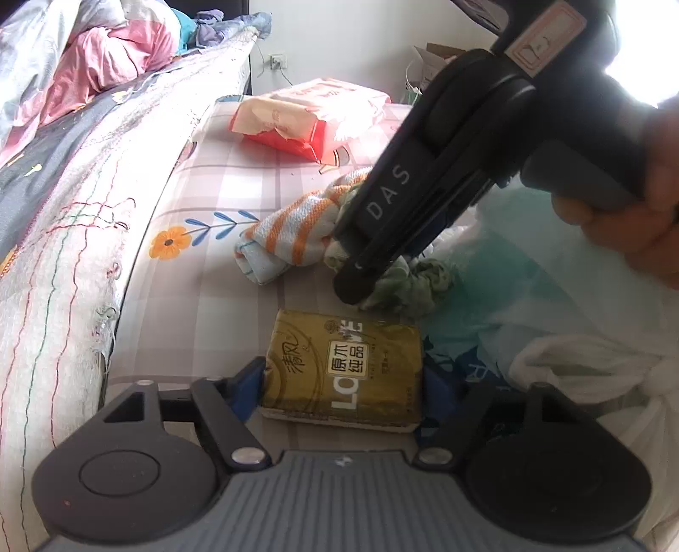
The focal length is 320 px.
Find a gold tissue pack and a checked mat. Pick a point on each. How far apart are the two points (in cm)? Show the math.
Gold tissue pack: pixel (344, 370), depth ≈ 14.1 cm
Checked mat: pixel (263, 187), depth ≈ 27.4 cm
Offset in the image plane ≈ 15.0 cm
Depth offset = 27.4 - 14.1 = 13.3 cm
Straight-line distance = √(offset in the image plane² + depth offset²) = √(15.0² + 13.3²) = 20.0 cm
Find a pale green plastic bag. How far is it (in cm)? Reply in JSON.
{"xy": [552, 297], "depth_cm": 12.0}
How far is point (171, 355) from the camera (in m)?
0.162
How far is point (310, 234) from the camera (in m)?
0.188
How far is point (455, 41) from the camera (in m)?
1.394
